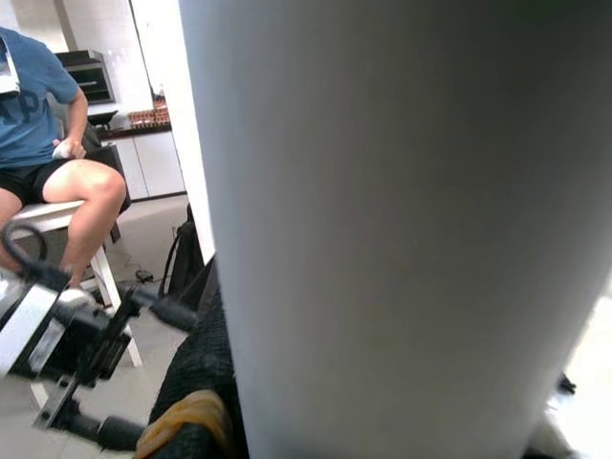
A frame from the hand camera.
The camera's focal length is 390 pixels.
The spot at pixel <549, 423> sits 6.7 centimeters from the camera.
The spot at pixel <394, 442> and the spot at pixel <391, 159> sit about 4.7 centimeters from each other.
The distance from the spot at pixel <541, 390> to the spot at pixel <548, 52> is 5.3 centimeters.
